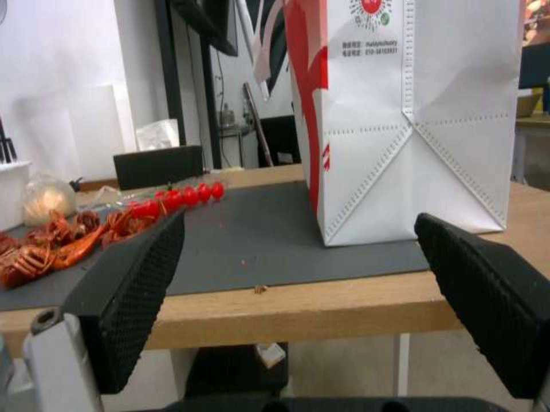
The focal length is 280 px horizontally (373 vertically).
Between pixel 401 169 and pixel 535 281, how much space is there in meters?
0.198

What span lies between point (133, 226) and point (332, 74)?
28.7 cm

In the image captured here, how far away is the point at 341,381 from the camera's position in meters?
1.178

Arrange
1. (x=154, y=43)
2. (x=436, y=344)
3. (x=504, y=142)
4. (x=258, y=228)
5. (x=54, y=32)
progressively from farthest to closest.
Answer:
(x=436, y=344), (x=154, y=43), (x=54, y=32), (x=258, y=228), (x=504, y=142)

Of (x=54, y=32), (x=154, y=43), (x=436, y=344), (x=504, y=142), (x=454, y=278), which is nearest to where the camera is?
(x=454, y=278)

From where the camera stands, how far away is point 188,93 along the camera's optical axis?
3.666 ft

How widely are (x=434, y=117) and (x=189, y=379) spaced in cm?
116.8

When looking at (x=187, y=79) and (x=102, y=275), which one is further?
(x=187, y=79)

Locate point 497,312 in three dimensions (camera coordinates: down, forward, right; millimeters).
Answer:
(23, 79, 63)

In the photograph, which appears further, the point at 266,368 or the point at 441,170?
the point at 266,368

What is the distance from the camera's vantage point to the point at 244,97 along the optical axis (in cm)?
251.8

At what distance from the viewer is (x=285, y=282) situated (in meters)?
0.224

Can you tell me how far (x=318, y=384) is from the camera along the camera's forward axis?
117.6 cm

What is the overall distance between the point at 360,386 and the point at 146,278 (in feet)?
4.113

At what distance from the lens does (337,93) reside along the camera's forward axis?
256 mm

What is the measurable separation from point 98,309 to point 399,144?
25.8cm

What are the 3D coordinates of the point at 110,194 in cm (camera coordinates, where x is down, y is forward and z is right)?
(-2.8, 77.0, -46.4)

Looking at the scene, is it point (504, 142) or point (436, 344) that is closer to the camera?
point (504, 142)

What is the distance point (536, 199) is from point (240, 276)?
13.56 inches

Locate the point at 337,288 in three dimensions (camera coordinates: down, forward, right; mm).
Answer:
(45, 209, 45)

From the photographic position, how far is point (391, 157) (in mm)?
264

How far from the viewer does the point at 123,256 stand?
8.8cm

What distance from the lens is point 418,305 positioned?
17.8 centimetres
